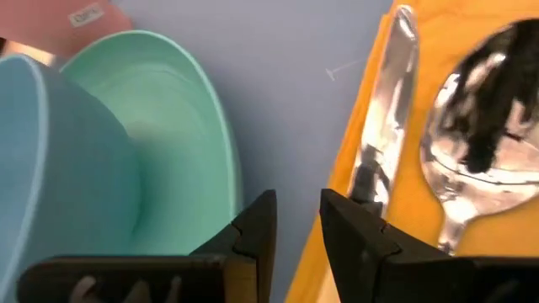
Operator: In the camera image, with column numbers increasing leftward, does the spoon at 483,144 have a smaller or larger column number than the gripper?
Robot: Smaller.
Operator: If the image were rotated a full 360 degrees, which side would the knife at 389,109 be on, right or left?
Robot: Right.
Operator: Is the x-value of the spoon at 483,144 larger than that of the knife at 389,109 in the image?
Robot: Yes.
